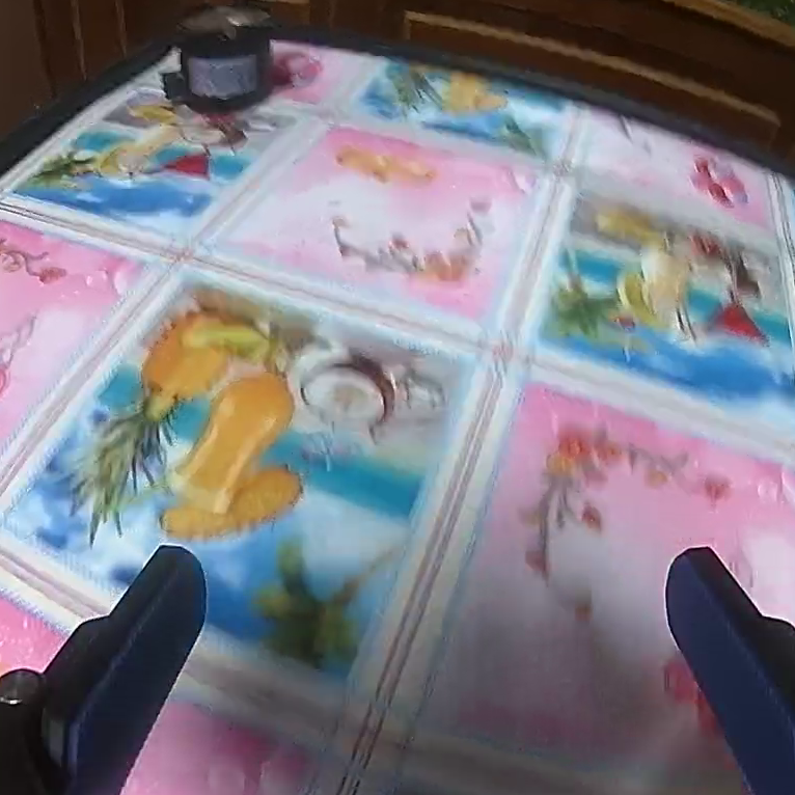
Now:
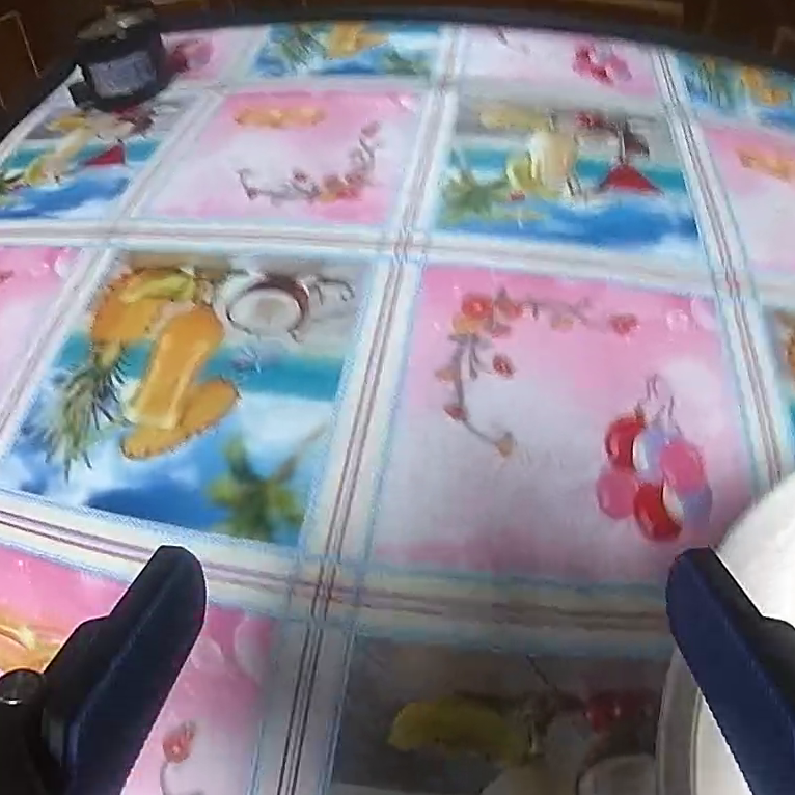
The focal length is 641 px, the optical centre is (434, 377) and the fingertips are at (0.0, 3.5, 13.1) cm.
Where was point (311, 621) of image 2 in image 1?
[350, 766]
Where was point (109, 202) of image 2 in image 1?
[185, 219]
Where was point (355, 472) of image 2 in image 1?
[420, 612]
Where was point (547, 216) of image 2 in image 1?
[654, 349]
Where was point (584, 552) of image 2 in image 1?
[642, 737]
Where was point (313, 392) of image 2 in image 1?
[386, 508]
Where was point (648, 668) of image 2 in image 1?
out of view
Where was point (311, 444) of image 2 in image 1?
[377, 570]
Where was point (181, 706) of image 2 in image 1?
out of view
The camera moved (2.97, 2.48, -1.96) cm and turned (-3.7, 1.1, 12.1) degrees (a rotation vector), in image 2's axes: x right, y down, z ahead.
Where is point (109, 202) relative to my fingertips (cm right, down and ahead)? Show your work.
Match in image 1: (185, 219)
Lens distortion: too large to triangulate
Estimated depth: about 28.1 cm
Right of the camera: about -16.2 cm
Down from the camera: about -8.7 cm
Offset = (right, down, depth) - fingertips = (-16.2, -8.7, 28.1) - (0.0, 3.5, 13.1) = (-16.2, -12.2, 15.0) cm
Between the fingers? no
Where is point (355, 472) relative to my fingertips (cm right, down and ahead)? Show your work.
Match in image 1: (420, 612)
Lens distortion: small
Without the rotation = (420, 612) rotated by (3.7, -1.1, -12.1) degrees = (452, 565)
Shift in x = 452 - 355 = 97 px
Pixels from centre = 452 - 434 = 18 px
Depth = (focal length * move right - pixels from centre * move ahead) / shift = (641 * 2.97 - 18 * (-1.96)) / 97 = (1903.77 - (-35.28)) / 97 = 1939.05 / 97 = 20.0 cm
Right of the camera = (x - centre x) * depth / focal length = (355 - 434) * 20.0 / 641 = -2.5 cm
Down from the camera = (y - centre y) * depth / focal length = (472 - 377) * 20.0 / 641 = 3.0 cm
Offset = (right, down, depth) - fingertips = (-2.5, 3.0, 20.0) - (0.0, 3.5, 13.1) = (-2.5, -0.5, 6.9) cm
Between the fingers? no
